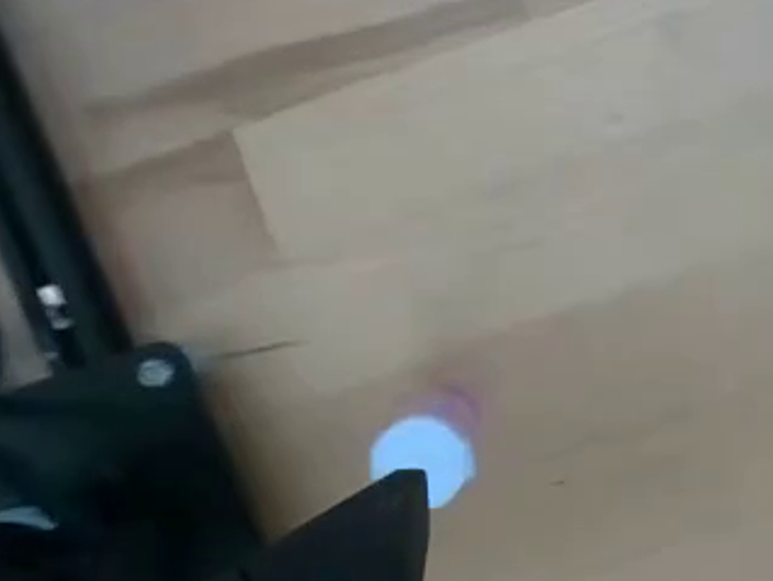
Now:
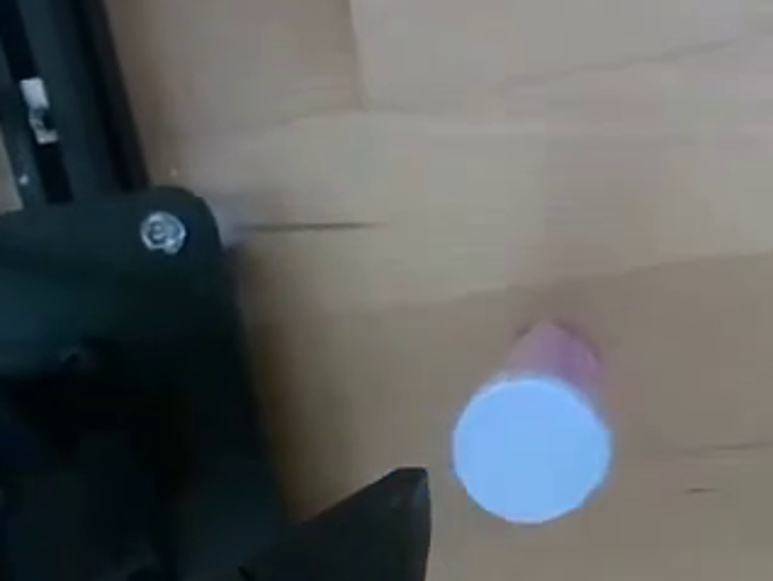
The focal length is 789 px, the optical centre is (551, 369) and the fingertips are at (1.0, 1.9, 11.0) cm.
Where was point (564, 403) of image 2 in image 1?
[440, 439]
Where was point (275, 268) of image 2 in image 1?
[235, 383]
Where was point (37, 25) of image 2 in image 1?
[47, 249]
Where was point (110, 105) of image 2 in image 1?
[100, 295]
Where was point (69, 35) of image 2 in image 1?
[66, 252]
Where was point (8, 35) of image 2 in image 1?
[28, 259]
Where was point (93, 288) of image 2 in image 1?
[110, 420]
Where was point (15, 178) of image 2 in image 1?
[43, 356]
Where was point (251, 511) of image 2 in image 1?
[241, 552]
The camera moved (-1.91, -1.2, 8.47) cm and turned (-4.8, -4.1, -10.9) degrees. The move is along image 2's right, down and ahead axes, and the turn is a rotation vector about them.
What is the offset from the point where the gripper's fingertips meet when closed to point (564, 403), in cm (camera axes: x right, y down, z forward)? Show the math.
In image 1: (440, 439)
Lens distortion: small
With the camera's turn undone = (440, 439) rotated by (4.8, 4.1, 10.9) degrees = (492, 356)
Parallax in x = 492 - 564 = -72 px
Pixels from centre = 492 - 551 = -59 px
Depth = (focal length * move right - pixels from centre * move ahead) / parallax = (789 * (-1.91) - (-59) * 8.47) / (-72) = (-1506.99 - (-499.73)) / (-72) = -1007.26 / (-72) = 14.0 cm
Right of the camera = (x - centre x) * depth / focal length = (564 - 551) * 14.0 / 789 = 0.2 cm
Down from the camera = (y - centre y) * depth / focal length = (403 - 369) * 14.0 / 789 = 0.6 cm
Offset = (right, down, depth) - fingertips = (0.2, 0.6, 14.0) - (1.0, 1.9, 11.0) = (-0.8, -1.3, 3.0) cm
Would closing now pinch that exact spot? no
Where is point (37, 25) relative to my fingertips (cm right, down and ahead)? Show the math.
In image 1: (47, 249)
Lens distortion: small
With the camera's turn undone = (47, 249) rotated by (4.8, 4.1, 10.9) degrees = (150, 100)
Parallax in x = 150 - 37 = 113 px
Pixels from centre = 150 - 551 = -401 px
Depth = (focal length * move right - pixels from centre * move ahead) / parallax = (789 * (-1.91) - (-401) * 8.47) / 113 = (-1506.99 - (-3396.47)) / 113 = 1889.48 / 113 = 16.7 cm
Right of the camera ≈ -11.0 cm
Down from the camera ≈ -7.4 cm
Offset = (right, down, depth) - fingertips = (-11.0, -7.4, 16.7) - (1.0, 1.9, 11.0) = (-12.0, -9.3, 5.7) cm
Would closing now pinch that exact spot? no
